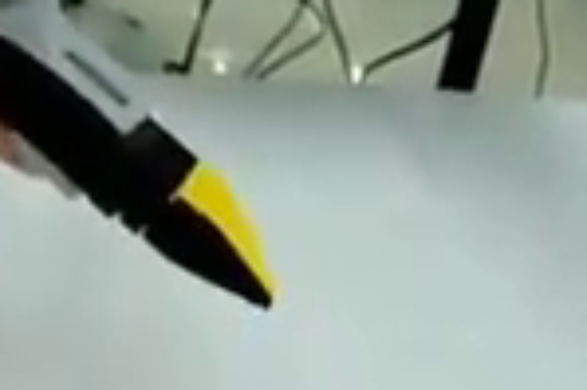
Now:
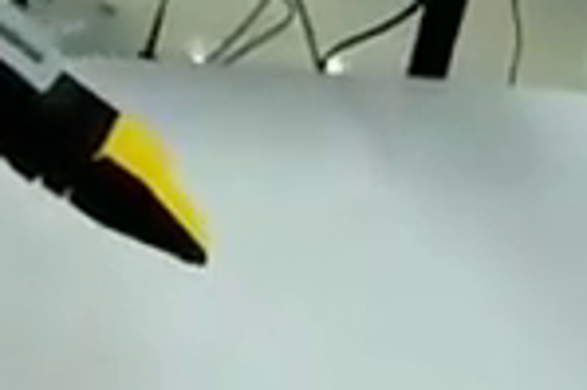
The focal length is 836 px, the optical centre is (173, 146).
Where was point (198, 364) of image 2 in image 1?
[259, 371]
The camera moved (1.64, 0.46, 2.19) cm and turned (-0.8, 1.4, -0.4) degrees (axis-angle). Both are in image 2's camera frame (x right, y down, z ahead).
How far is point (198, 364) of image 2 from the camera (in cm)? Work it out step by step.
Same point in image 1: (259, 371)
Lens distortion: too large to triangulate
Depth by eye ≈ 30.3 cm
